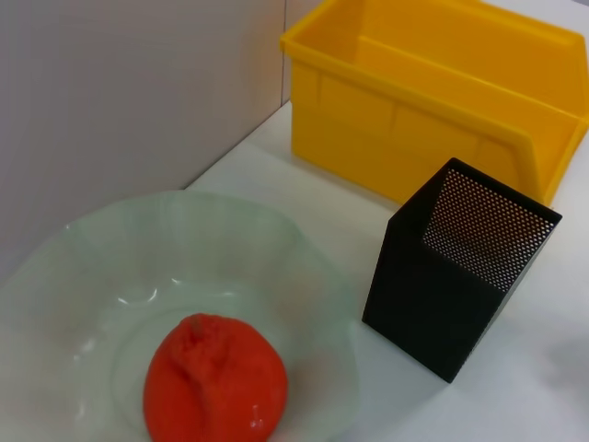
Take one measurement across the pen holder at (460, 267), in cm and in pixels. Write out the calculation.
True size: about 12.7 cm
Edges: (393, 342), (500, 182)
Size in the image = sqrt((500 - 393)^2 + (342 - 182)^2) = 192 px
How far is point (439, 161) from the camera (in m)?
0.408
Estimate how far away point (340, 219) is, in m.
0.459
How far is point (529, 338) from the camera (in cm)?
39.6
